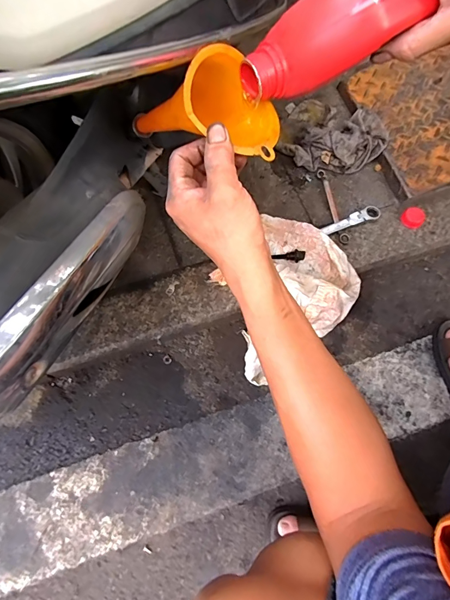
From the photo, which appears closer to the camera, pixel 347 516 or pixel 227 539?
pixel 347 516

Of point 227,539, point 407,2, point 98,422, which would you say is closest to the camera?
point 407,2

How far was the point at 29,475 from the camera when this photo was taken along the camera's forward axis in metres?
0.616

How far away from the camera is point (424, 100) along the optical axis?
0.799m

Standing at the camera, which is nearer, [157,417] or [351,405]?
[351,405]

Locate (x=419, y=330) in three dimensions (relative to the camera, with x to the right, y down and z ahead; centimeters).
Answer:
(40.1, 6.2, 72.5)

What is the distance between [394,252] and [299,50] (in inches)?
21.62

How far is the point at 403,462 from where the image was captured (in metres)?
0.635

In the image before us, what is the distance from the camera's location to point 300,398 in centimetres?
29.9

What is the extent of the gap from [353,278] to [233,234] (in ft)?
1.632

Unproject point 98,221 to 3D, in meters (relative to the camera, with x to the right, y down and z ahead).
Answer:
(-0.144, -0.089, 0.402)

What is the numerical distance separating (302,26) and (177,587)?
0.747 meters

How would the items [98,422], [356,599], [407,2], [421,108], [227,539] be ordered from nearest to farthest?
1. [356,599]
2. [407,2]
3. [227,539]
4. [98,422]
5. [421,108]

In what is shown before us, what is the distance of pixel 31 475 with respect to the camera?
2.025 ft

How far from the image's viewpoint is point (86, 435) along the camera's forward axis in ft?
2.122

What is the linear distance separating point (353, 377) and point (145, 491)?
0.437 m

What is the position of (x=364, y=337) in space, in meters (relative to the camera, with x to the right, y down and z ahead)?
(0.286, 0.077, 0.724)

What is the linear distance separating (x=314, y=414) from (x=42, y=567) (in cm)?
56.7

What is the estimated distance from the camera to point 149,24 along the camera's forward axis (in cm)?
27.5

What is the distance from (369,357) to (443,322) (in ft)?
0.567

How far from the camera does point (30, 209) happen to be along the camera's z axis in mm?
379

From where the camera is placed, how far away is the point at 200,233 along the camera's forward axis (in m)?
0.294
